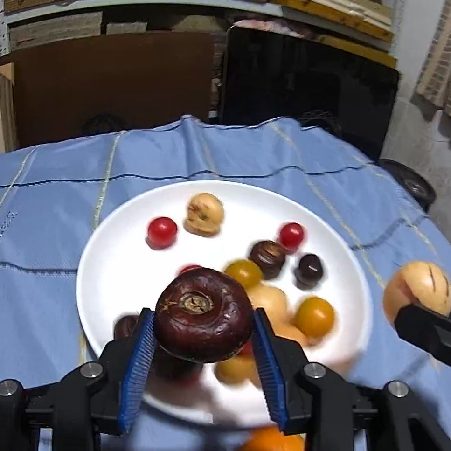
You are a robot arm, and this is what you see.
To pick up the dark brown fruit near (204, 312), how wide is it across?
=> 39 millimeters
Need depth of the dark brown fruit near (204, 312) from the camera.
=> 110 millimeters
Find the distance between the white plate and the camera.
=> 250 millimeters
